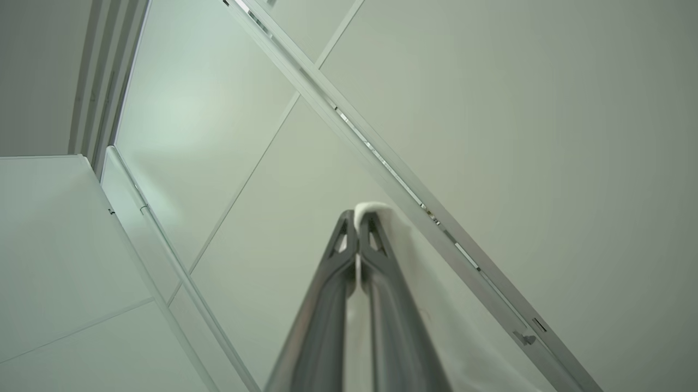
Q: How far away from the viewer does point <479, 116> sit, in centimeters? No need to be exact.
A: 50cm
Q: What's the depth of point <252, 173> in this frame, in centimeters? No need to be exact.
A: 75cm
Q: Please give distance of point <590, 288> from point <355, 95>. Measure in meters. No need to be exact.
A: 0.60m
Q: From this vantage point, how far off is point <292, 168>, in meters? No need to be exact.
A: 0.69m
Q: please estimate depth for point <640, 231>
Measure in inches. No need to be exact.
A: 17in
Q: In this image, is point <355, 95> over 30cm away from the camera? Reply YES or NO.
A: YES
